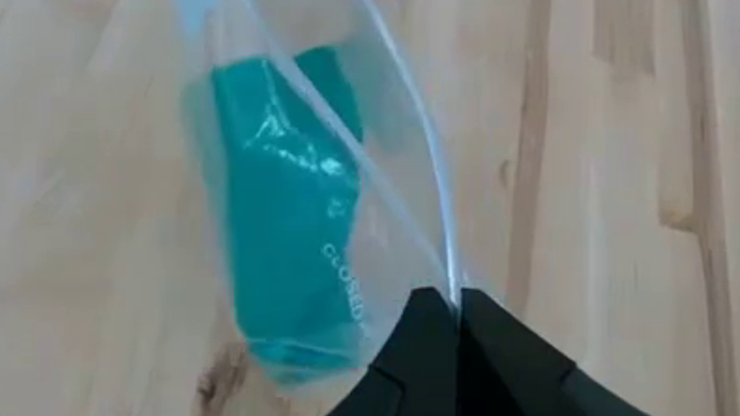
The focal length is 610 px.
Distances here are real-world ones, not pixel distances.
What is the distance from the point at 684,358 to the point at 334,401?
7.29 inches

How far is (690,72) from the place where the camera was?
38.6cm

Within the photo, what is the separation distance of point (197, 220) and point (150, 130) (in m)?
0.050

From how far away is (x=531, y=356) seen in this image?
0.250 feet

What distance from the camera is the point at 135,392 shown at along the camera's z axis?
0.817ft

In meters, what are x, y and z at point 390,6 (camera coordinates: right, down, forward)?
(0.012, -0.116, 0.353)

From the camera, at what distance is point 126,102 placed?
0.296 metres

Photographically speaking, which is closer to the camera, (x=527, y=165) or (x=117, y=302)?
(x=117, y=302)

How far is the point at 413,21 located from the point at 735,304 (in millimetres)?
241

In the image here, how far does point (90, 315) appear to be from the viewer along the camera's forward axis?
25.6cm

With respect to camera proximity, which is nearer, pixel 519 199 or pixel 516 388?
pixel 516 388

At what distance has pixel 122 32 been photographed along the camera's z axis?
12.17 inches

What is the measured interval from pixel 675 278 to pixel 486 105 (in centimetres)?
14.1

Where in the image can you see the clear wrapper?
[341, 59]

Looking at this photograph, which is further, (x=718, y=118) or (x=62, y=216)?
(x=718, y=118)

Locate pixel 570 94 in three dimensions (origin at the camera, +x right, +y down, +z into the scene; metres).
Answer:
(0.119, -0.067, 0.357)

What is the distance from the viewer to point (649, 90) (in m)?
0.372

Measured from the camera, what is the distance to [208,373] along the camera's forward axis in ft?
0.846
